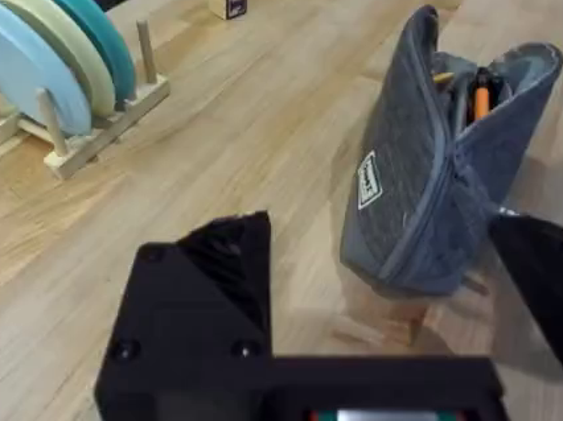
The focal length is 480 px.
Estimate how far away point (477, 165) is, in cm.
27.7
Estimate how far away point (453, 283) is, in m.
0.295
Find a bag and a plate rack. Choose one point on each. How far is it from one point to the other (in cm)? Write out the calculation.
Bag: at (450, 172), depth ≈ 25.9 cm
Plate rack: at (73, 159), depth ≈ 34.9 cm
Difference across the image ≈ 24.0 cm
Depth difference = 34.9 - 25.9 = 9.0 cm
Total distance = √(difference across the image² + depth difference²) = √(24.0² + 9.0²) = 25.6 cm
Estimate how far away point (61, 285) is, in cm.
29.2
